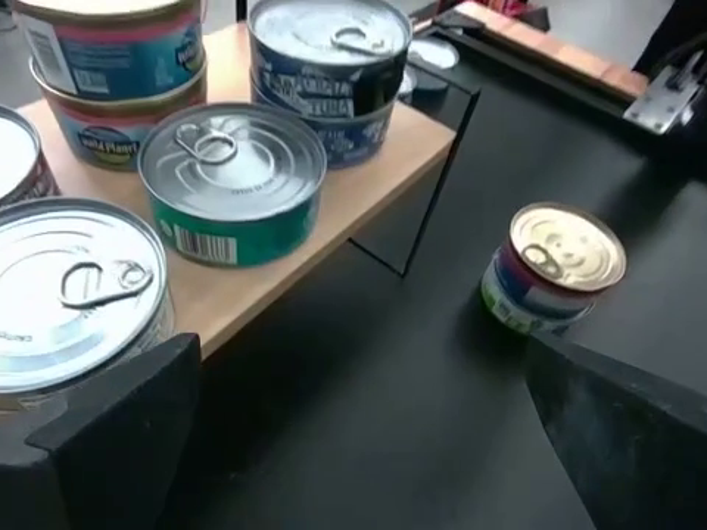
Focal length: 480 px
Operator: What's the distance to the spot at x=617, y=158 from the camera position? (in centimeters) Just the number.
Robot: 58.3
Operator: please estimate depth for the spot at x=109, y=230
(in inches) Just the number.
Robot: 7.1
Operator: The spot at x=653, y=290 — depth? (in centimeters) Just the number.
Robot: 45.6
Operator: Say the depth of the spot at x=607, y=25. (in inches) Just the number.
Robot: 106.0
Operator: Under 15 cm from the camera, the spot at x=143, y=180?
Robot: no
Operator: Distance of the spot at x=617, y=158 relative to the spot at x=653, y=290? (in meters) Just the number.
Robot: 0.199
